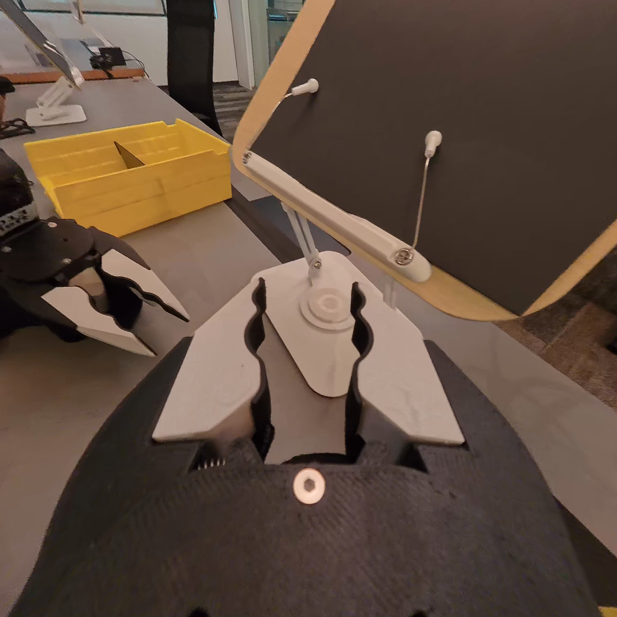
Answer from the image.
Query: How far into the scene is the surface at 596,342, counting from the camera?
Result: 47.9 in.
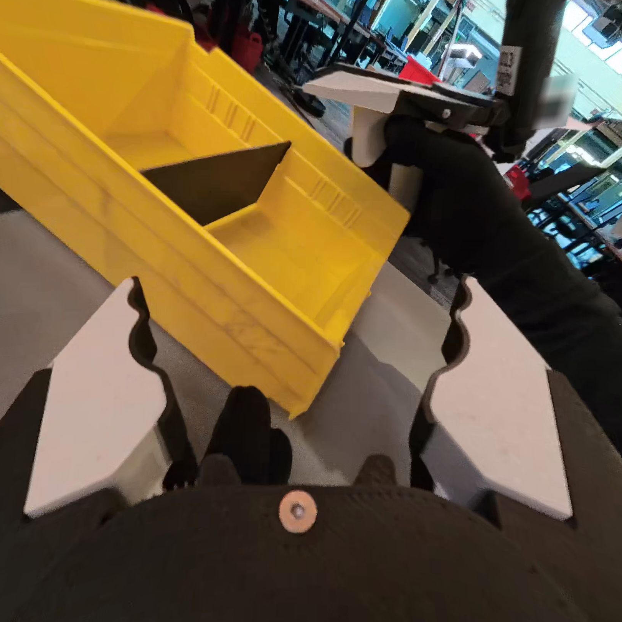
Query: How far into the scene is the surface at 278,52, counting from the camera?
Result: 121.8 in.
